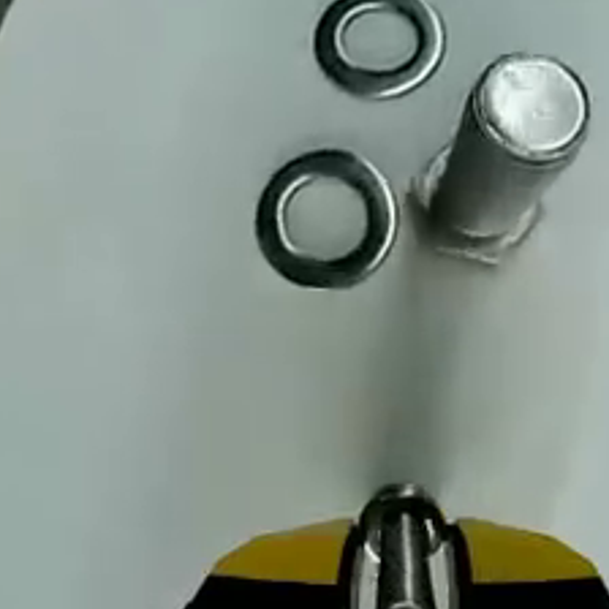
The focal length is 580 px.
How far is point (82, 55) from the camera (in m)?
0.157
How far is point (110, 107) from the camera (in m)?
0.154
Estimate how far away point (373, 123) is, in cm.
15.1
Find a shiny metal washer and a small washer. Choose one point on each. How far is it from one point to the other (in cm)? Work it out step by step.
Shiny metal washer: at (406, 77), depth ≈ 15.1 cm
Small washer: at (341, 167), depth ≈ 14.8 cm
Difference across the image ≈ 3.1 cm
Depth difference = 15.1 - 14.8 = 0.3 cm
Distance = sqrt(difference across the image^2 + depth difference^2) = sqrt(3.1^2 + 0.3^2) = 3.1 cm
